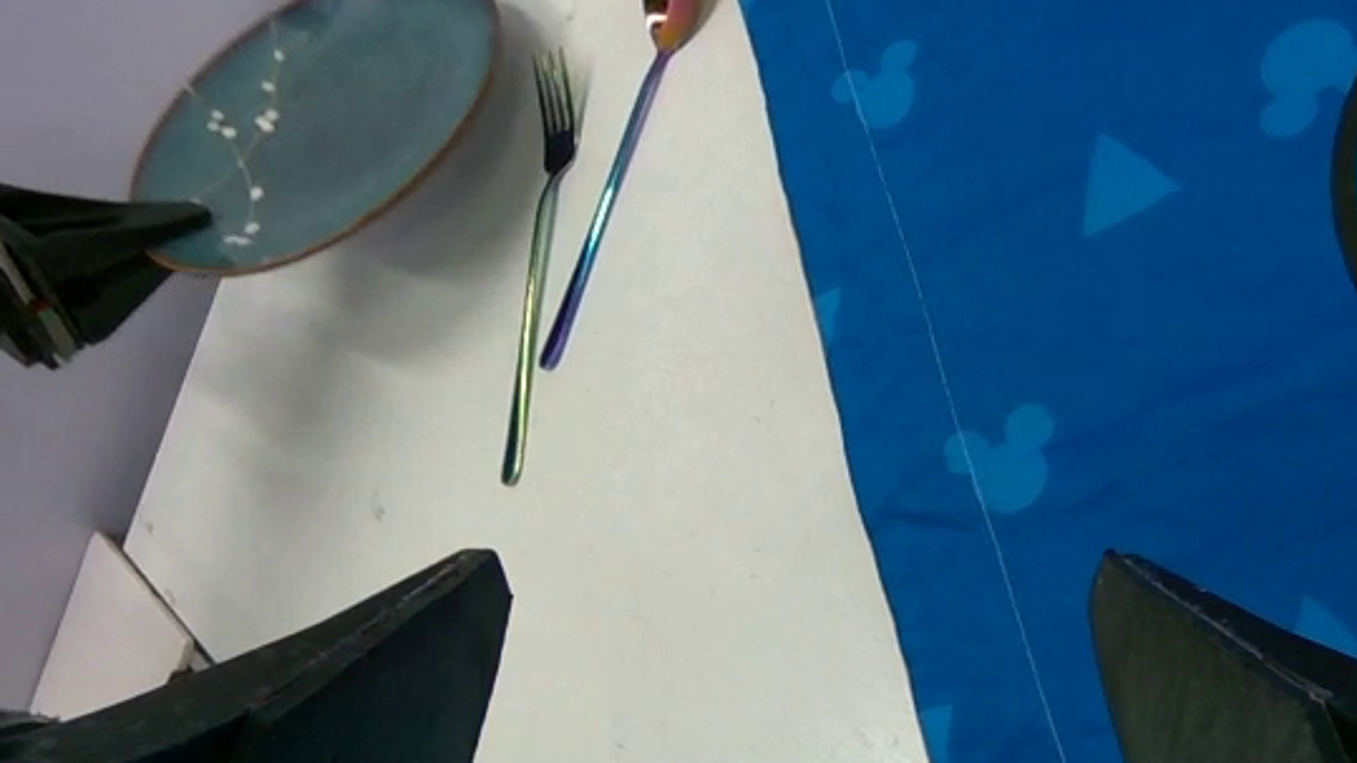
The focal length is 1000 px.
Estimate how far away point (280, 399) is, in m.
0.597
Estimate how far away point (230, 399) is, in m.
0.637
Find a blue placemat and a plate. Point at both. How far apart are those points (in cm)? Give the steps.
Blue placemat: pixel (1061, 56), depth: about 32.9 cm
Plate: pixel (323, 117), depth: about 52.1 cm
Offset in the image plane: about 34.0 cm
Depth offset = 52.1 - 32.9 = 19.2 cm
Straight-line distance = sqrt(offset in the image plane^2 + depth offset^2) = sqrt(34.0^2 + 19.2^2) = 39.0 cm
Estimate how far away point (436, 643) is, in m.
0.121
